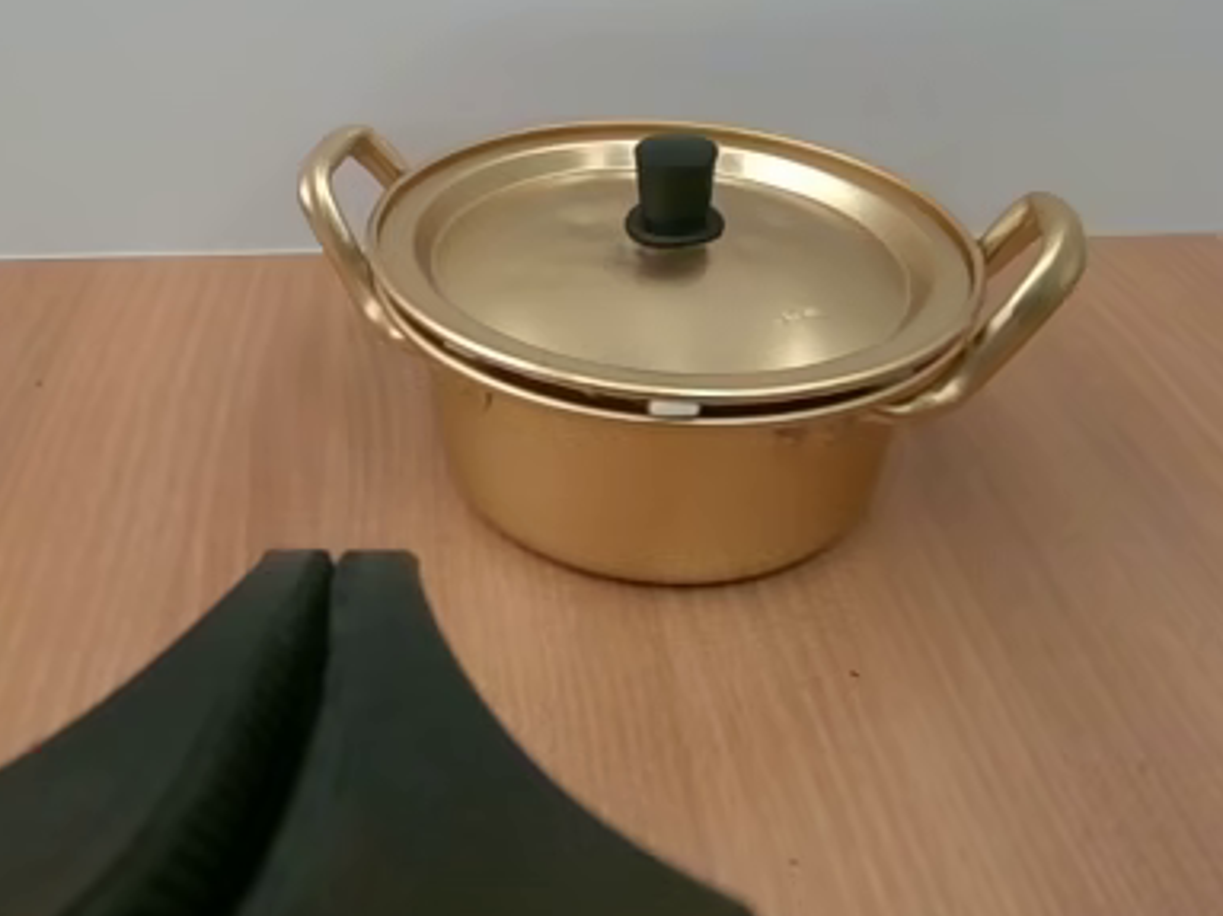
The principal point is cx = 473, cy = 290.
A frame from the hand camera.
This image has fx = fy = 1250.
camera frame is x right, y down, z forward. where is the handle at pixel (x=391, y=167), in m?
(-0.026, -0.039, 0.392)
From the gripper camera's point of view, where exactly is the shiny gold metal lid? Please answer with x, y, z in m using the axes x right, y down, z forward.
(0.059, -0.007, 0.335)
